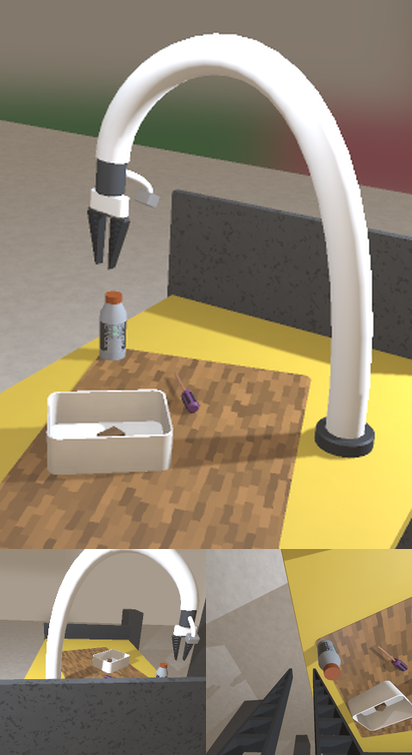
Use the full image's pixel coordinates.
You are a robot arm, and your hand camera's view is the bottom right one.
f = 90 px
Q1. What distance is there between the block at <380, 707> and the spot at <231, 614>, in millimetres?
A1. 1282 mm

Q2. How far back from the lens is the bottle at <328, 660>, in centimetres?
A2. 17.8 cm, roughly.

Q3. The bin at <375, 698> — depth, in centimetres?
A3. I'd estimate 30.3 cm.

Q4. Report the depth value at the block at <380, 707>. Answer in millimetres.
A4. 334 mm.

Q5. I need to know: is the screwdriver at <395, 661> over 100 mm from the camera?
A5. Yes.

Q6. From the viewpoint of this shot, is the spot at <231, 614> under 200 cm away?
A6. Yes.

